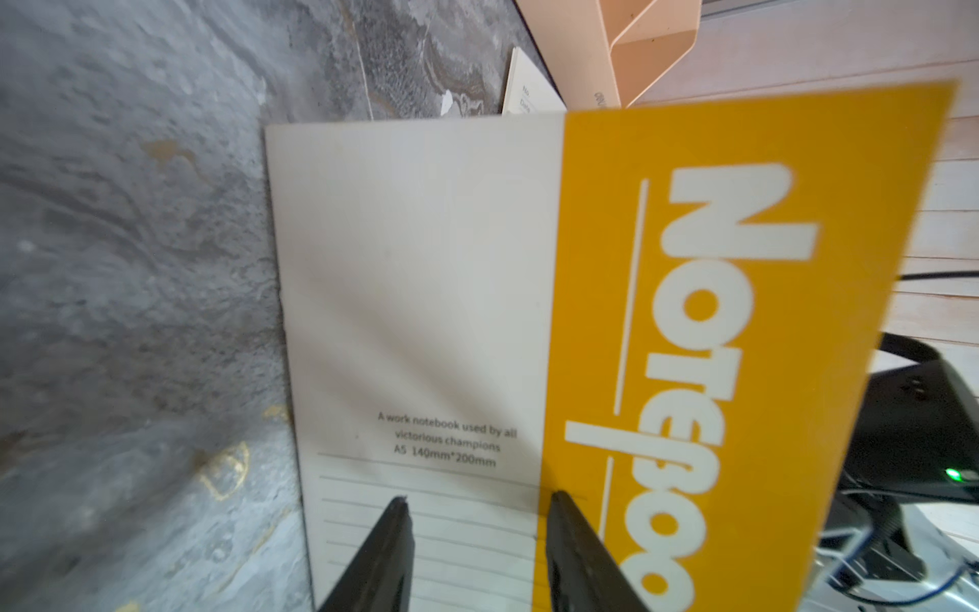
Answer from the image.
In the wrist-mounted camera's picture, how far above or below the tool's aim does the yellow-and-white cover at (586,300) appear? 56 millimeters up
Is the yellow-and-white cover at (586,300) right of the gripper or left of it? right
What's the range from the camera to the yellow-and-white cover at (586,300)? 77 millimeters
